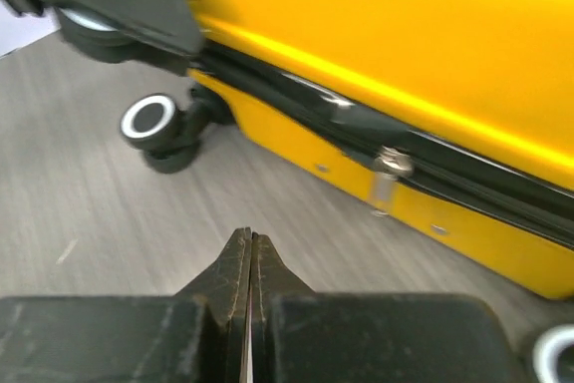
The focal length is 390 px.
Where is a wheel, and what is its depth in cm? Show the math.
Pixel: (149, 125)
Edge pixels: (121, 122), (180, 122)
Size in the image = 180 - 121 = 59 px
Real size ≈ 5.3 cm
Depth = focal length * real size / size in the image = 390 * 5.3 / 59 = 35.0 cm
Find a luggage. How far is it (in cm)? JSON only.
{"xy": [400, 67], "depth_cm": 17.0}
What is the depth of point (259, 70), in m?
0.230
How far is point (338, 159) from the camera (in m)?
0.265
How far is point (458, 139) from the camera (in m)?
0.175
